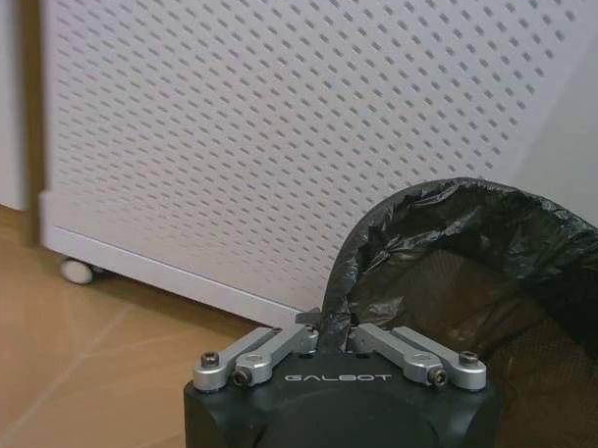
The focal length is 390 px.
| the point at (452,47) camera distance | 16.3 in. |
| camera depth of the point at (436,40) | 16.3 in. |
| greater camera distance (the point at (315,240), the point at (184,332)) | The point at (184,332). |
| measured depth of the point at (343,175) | 19.4 in. |
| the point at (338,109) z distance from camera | 18.1 in. |
